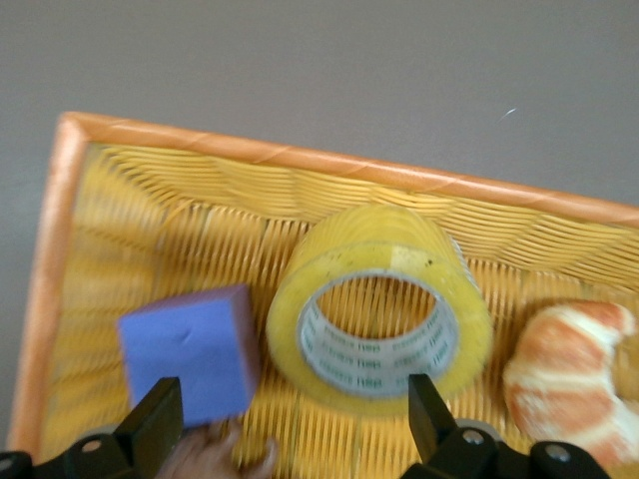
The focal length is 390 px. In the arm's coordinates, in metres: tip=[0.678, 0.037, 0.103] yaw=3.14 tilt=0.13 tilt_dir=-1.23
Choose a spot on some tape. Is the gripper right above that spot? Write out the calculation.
Tape: at (357, 374)
Going straight down, the gripper lands at: (303, 354)
Error right in the picture ≈ 0.029 m
Error up in the picture ≈ -0.018 m
Picture right, in the arm's axes = (cos(yaw), sin(yaw)) = (cos(3.14), sin(3.14)) = (-1.000, 0.002)
Picture up, in the arm's axes = (-sin(yaw), cos(yaw)) = (-0.002, -1.000)
Move = error right · picture right + error up · picture up = 0.029 · (-1.000, 0.002) + (-0.018) · (-0.002, -1.000) = (-0.029, 0.018) m
Target = tip + move = (0.678, 0.037) + (-0.029, 0.018) = (0.649, 0.055) m
Distance to move = √((-0.029)² + 0.018²) = 0.034 m
Lined up (within 0.02 m)? 0.034 ≥ 0.02, so no
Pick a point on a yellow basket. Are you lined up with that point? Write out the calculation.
Yellow basket: at (158, 212)
Going straight down, the gripper lands at: (303, 354)
Error right in the picture ≈ -0.096 m
Error up in the picture ≈ 0.081 m
Picture right, in the arm's axes = (cos(yaw), sin(yaw)) = (cos(3.14), sin(3.14)) = (-1.000, 0.002)
Picture up, in the arm's axes = (-sin(yaw), cos(yaw)) = (-0.002, -1.000)
Move = error right · picture right + error up · picture up = -0.096 · (-1.000, 0.002) + 0.081 · (-0.002, -1.000) = (0.096, -0.081) m
Target = tip + move = (0.678, 0.037) + (0.096, -0.081) = (0.774, -0.044) m
Distance to move = √(0.096² + (-0.081)²) = 0.126 m
Lined up (within 0.02 m)? 0.126 ≥ 0.02, so no
